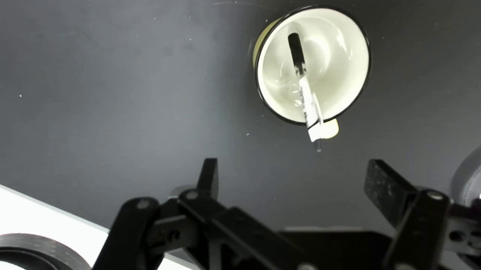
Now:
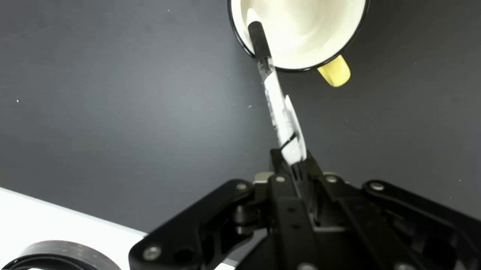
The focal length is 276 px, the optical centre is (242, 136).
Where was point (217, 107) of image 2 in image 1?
[218, 131]
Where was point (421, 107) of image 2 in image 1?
[389, 156]
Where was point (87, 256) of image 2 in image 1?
[60, 253]
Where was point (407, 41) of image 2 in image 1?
[387, 101]
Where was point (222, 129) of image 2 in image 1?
[218, 151]
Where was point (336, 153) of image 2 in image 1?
[314, 185]
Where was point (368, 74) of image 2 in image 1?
[352, 122]
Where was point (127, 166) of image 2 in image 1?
[121, 172]
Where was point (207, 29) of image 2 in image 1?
[221, 63]
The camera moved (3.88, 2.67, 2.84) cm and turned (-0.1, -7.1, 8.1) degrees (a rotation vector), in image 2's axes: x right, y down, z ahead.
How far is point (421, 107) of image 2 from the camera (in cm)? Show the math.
Same point in image 1: (389, 156)
Lens distortion: small
With the camera's turn undone = (389, 156) rotated by (0.1, 7.1, -8.1) degrees = (438, 132)
Disparity in y = 132 − 107 = 25 px
Pixels from centre = 132 − 136 = -4 px
Depth = (focal length × move down − pixels from centre × move ahead) ÷ disparity = (276 × 2.67 − (-4) × 2.84) ÷ 25 = (736.92 − (-11.36)) ÷ 25 = 748.28 ÷ 25 = 29.9 cm
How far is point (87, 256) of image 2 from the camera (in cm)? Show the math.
Same point in image 1: (60, 253)
Lens distortion: small
With the camera's turn undone = (60, 253) rotated by (0.1, 7.1, -8.1) degrees = (122, 265)
Disparity in x = 122 − 87 = 35 px
Pixels from centre = 122 − 242 = -120 px
Depth = (focal length × move right − pixels from centre × move ahead) ÷ disparity = (276 × 3.88 − (-120) × 2.84) ÷ 35 = (1070.88 − (-340.8)) ÷ 35 = 1411.68 ÷ 35 = 40.3 cm
